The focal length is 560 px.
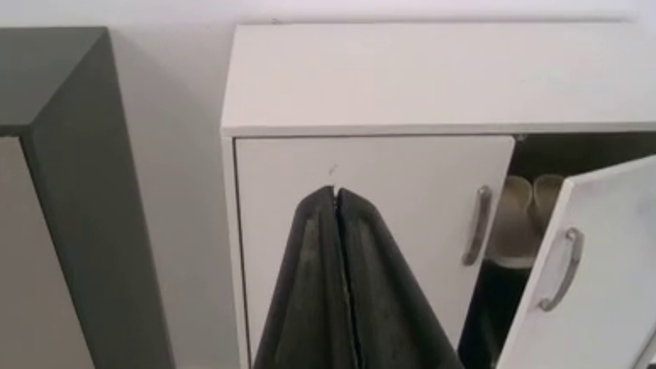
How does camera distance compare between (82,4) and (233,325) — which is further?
(233,325)

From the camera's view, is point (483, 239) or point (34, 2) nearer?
point (483, 239)

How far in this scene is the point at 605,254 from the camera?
54.0 centimetres

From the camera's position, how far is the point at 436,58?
0.635m

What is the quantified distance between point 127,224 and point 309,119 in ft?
1.287

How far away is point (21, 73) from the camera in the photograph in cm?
57.0

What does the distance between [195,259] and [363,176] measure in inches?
19.33

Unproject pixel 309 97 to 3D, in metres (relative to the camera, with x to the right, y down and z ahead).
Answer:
(-0.020, -0.080, 0.536)

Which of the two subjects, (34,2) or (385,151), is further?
(34,2)

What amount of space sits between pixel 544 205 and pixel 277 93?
38.7cm

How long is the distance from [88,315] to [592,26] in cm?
70.8

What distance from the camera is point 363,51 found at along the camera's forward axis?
646 mm

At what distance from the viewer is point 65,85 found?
0.556 meters

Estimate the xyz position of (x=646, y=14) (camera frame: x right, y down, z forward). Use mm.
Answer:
(402, -215, 777)

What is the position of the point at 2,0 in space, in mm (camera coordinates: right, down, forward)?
(-394, -221, 679)

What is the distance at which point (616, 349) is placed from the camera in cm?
67.0

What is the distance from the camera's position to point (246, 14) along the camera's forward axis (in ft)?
2.352

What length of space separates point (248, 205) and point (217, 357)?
2.098 ft

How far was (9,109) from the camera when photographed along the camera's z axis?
497 millimetres

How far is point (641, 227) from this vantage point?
542mm

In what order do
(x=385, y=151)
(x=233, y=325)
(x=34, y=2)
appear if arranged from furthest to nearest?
(x=233, y=325), (x=34, y=2), (x=385, y=151)

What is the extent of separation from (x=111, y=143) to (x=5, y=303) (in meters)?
0.228

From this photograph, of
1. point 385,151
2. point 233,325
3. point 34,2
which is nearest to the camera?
point 385,151
